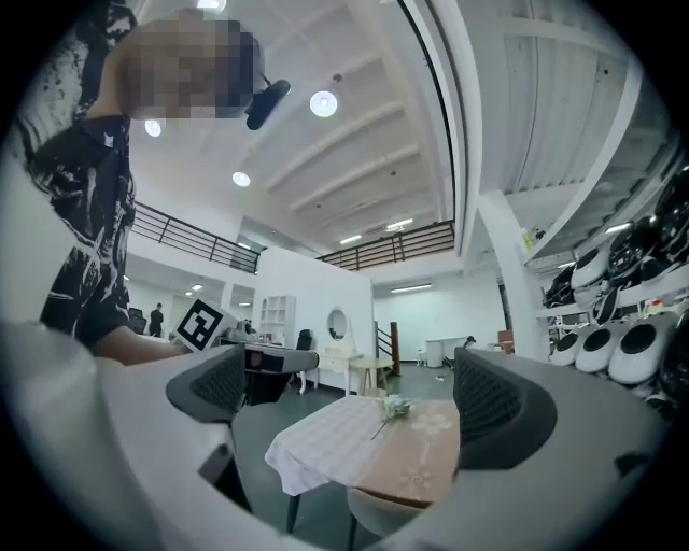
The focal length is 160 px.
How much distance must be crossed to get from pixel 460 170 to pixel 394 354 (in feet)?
12.553

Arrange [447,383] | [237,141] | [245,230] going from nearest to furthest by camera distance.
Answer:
[447,383], [237,141], [245,230]

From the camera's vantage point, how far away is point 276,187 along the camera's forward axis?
5663 millimetres

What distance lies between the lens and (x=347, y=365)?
2200 mm

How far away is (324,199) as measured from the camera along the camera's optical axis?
630.7 centimetres

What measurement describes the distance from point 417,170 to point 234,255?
6859 millimetres

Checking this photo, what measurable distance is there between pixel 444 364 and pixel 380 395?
3.117 m

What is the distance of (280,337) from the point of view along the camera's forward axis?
11.374 ft

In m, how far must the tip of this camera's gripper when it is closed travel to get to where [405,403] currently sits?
0.855

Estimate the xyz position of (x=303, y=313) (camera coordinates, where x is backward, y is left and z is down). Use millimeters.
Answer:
(-3481, 941, 909)

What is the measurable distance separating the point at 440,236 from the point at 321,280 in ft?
10.641

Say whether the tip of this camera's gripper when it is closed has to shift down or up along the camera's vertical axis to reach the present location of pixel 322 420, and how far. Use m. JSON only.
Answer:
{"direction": "down", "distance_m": 0.676}

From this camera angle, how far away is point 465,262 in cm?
302.1

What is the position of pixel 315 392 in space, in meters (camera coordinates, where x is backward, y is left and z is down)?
(-2.544, 0.537, 2.175)

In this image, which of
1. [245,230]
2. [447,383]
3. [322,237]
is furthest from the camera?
[322,237]

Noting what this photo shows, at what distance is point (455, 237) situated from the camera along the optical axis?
2895mm

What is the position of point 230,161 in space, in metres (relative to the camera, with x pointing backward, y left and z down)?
(-4.247, 3.928, -3.805)

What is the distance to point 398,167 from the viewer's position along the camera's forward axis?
488.1cm

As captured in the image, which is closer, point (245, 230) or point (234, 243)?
point (234, 243)

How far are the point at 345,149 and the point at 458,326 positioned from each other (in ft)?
20.862

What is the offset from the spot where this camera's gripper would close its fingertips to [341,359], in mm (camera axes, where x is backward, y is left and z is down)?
(-2163, 49, 1258)

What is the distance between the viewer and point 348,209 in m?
6.789

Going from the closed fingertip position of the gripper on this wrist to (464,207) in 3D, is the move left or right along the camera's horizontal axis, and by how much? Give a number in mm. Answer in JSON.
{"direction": "right", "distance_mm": 1677}

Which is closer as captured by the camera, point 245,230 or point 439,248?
point 439,248

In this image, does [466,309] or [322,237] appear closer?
[466,309]

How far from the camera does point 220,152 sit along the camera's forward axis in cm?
380.7

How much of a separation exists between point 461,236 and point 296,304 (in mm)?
3731
